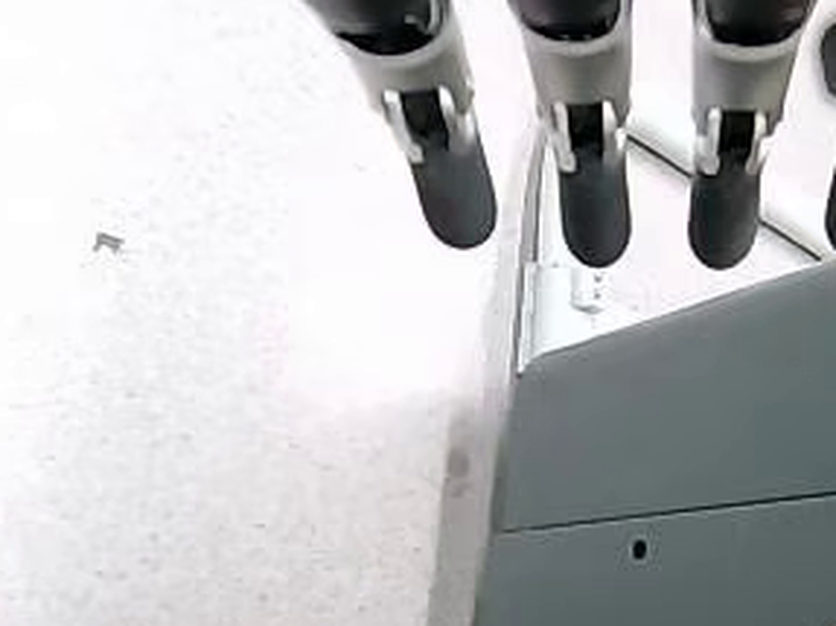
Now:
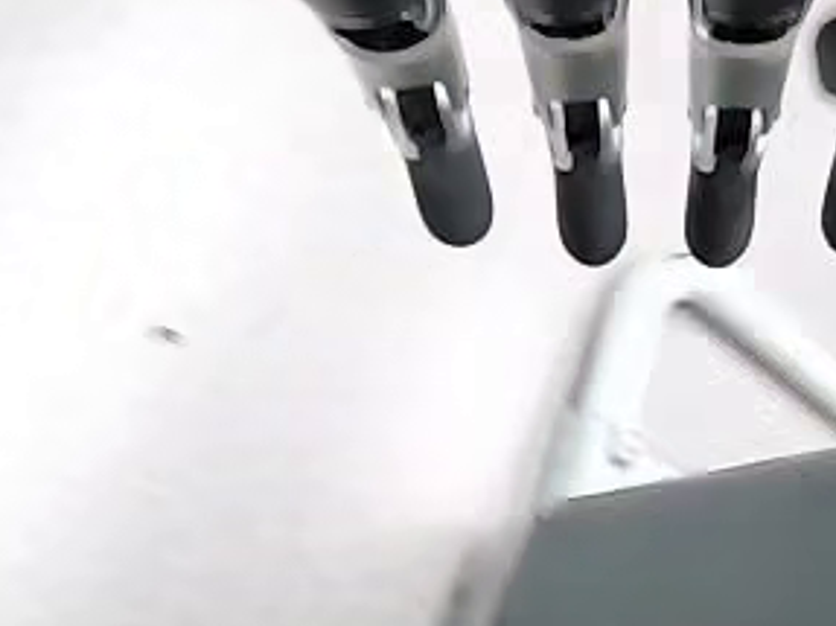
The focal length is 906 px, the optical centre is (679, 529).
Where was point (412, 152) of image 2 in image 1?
on the gripper
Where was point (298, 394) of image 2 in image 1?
[262, 282]
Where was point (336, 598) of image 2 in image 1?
[344, 477]
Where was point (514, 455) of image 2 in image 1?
[481, 312]
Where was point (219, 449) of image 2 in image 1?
[201, 349]
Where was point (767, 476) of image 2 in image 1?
[742, 302]
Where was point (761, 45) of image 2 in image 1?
on the gripper
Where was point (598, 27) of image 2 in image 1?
on the gripper
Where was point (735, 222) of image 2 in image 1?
on the gripper
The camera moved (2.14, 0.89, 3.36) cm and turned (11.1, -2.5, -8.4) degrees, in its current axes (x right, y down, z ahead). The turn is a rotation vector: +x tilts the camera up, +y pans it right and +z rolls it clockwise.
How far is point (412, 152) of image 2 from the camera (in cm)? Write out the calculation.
In image 1: it moves with the camera, so can't triangulate
Depth ≈ 14.4 cm
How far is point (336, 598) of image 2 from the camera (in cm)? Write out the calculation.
In image 1: (344, 477)
Lens distortion: small
Corrected for the turn = (344, 477) rotated by (-11.1, 2.5, 8.4) degrees = (386, 607)
Shift in x = 386 - 336 = 50 px
Pixels from centre = 386 - 679 = -293 px
Depth = (focal length * move right - pixels from centre * move ahead) / shift = (906 * 2.14 - (-293) * 3.36) / 50 = (1938.84 - (-984.48)) / 50 = 2923.32 / 50 = 58.5 cm
